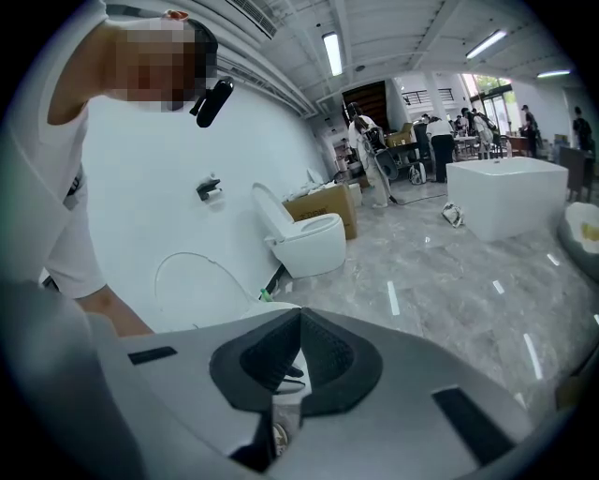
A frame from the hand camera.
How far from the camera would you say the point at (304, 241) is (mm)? It's 1148 mm away.
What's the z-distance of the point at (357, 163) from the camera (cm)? The depth is 365.6 cm.
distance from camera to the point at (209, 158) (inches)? 37.9 in, roughly.
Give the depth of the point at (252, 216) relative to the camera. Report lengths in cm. Looks like 132.9 cm.
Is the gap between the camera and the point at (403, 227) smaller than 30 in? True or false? False
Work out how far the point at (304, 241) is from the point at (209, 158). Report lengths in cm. Roughly 106.6 cm in a straight line.
